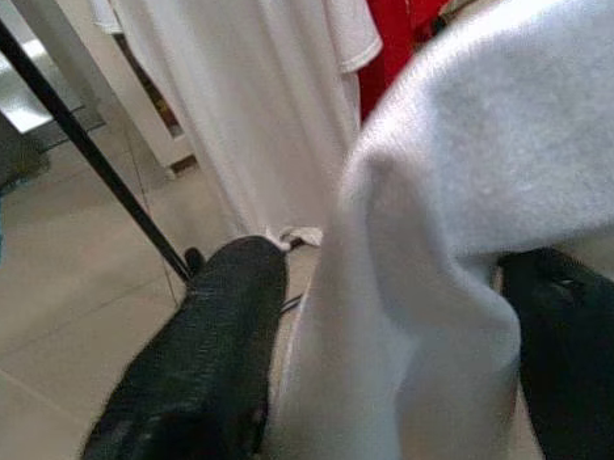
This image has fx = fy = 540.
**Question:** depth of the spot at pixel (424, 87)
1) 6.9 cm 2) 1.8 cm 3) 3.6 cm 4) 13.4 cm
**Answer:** 1

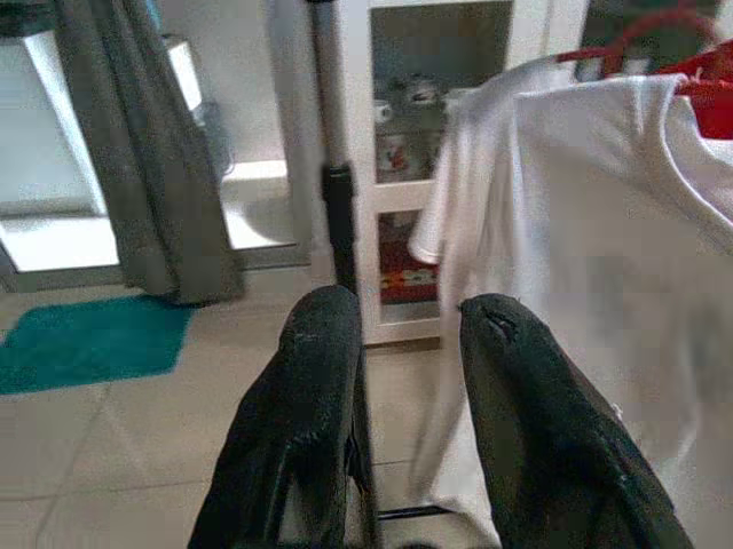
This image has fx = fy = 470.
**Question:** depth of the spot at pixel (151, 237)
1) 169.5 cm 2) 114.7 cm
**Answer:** 2

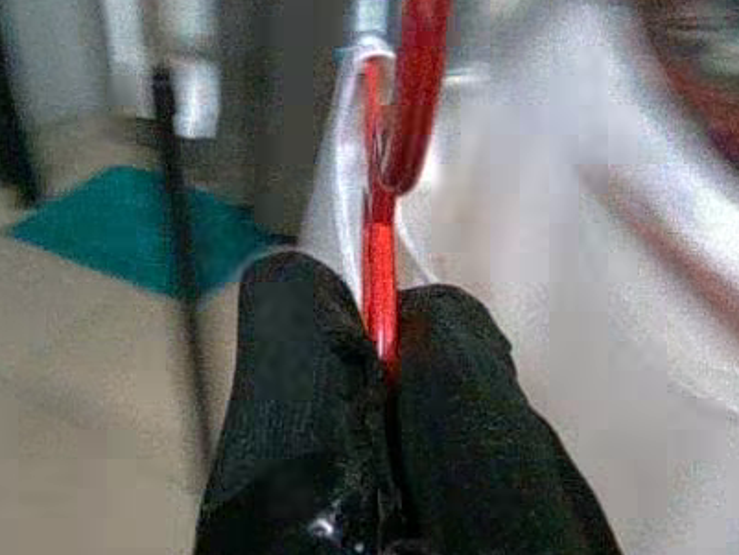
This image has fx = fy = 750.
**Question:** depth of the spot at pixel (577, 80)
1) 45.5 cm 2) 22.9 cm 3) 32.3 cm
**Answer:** 3

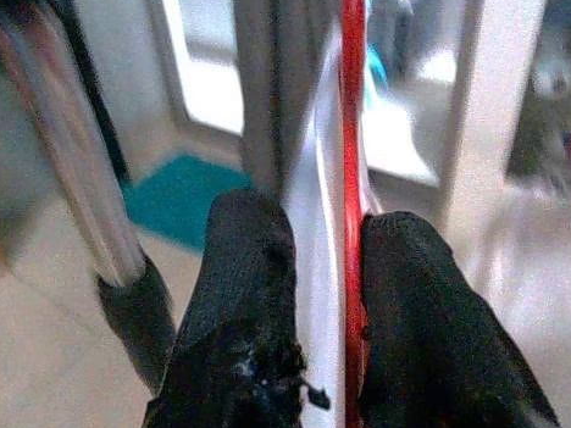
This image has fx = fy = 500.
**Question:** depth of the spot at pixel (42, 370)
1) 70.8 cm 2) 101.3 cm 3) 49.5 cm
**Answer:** 2

